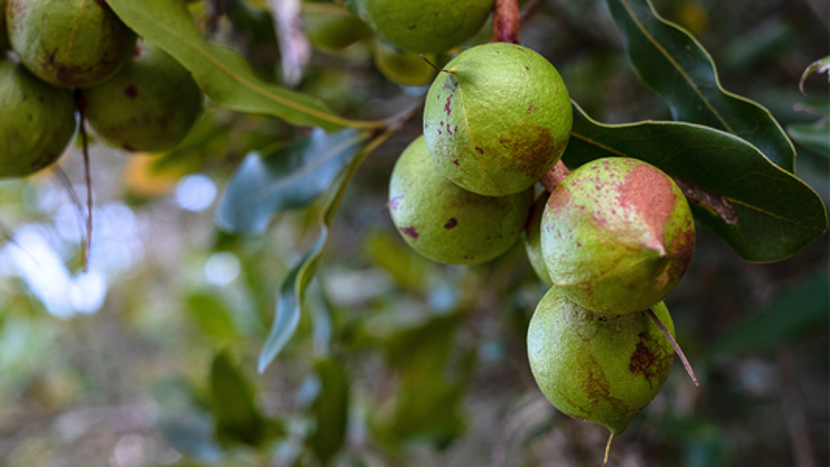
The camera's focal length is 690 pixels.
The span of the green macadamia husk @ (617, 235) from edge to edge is 29 mm.
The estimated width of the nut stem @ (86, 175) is 2 mm.
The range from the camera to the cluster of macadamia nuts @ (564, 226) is 134 mm.
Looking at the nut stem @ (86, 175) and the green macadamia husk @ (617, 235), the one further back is the nut stem.
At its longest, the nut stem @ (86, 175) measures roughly 52 mm.
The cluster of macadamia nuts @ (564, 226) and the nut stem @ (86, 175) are 129 mm apart.
